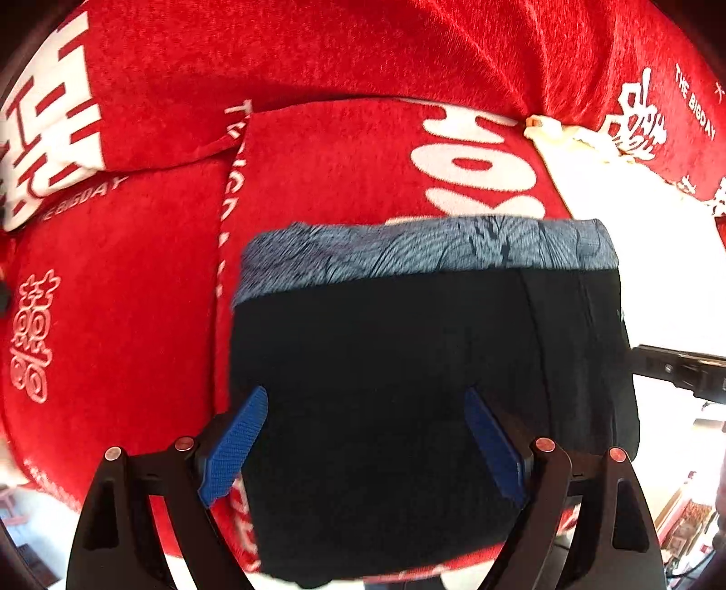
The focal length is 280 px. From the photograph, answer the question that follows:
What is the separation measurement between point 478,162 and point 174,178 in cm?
33.2

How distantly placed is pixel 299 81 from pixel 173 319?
10.27 inches

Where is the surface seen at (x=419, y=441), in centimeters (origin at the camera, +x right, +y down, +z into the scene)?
(2.5, 5.9, 11.3)

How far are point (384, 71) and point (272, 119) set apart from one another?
5.14 inches

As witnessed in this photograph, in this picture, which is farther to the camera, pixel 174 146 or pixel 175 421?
pixel 174 146

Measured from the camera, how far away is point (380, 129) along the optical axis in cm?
25.2

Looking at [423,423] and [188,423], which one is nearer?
[423,423]

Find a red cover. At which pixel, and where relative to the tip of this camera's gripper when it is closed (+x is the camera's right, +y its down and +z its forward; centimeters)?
(136, 295), offset (-20.7, -4.6, 6.2)

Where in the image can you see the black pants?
(409, 386)

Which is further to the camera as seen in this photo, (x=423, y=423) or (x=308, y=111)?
(x=308, y=111)

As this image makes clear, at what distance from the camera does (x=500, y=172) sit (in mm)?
241

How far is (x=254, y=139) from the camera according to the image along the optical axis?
246mm

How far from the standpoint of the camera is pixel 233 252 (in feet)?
0.68

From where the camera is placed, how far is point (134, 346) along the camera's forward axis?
18.1 centimetres

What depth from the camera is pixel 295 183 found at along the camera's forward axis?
0.23m

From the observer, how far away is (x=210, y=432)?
3.09 inches

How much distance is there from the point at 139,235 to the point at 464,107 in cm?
39.3

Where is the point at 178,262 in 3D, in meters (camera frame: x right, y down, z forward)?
(-0.163, -0.040, 0.205)

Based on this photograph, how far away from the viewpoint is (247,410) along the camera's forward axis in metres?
0.10
